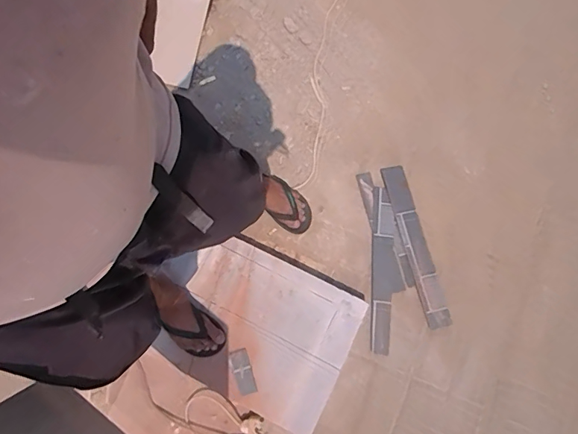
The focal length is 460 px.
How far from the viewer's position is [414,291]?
137.4 centimetres

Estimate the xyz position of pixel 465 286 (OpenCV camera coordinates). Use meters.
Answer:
(0.510, 0.202, 1.373)

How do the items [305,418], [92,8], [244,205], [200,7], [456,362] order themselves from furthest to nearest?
[200,7] > [456,362] > [305,418] > [244,205] > [92,8]

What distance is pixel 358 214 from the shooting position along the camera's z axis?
56.19 inches

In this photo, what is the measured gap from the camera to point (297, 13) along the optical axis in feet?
5.028

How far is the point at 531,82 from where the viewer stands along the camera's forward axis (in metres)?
1.569

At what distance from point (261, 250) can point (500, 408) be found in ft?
2.589

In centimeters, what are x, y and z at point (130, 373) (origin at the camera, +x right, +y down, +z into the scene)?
(-45.0, 44.4, 130.5)

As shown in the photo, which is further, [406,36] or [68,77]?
[406,36]

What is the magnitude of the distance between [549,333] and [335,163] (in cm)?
78.0

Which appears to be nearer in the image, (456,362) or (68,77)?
(68,77)

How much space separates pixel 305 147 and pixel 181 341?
2.264 ft

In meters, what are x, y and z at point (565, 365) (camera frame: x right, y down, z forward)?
(0.777, 0.416, 1.350)

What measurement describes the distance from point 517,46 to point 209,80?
1061 millimetres

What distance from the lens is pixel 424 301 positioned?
1370 millimetres

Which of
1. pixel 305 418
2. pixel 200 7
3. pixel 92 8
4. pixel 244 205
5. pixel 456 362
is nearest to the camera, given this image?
pixel 92 8

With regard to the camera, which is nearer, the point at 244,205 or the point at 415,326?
the point at 244,205

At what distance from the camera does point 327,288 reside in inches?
51.04

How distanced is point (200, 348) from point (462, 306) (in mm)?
753

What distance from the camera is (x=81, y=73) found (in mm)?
217

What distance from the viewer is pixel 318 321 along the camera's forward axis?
1277mm

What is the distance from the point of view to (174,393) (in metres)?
1.301

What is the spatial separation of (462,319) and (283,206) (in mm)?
609
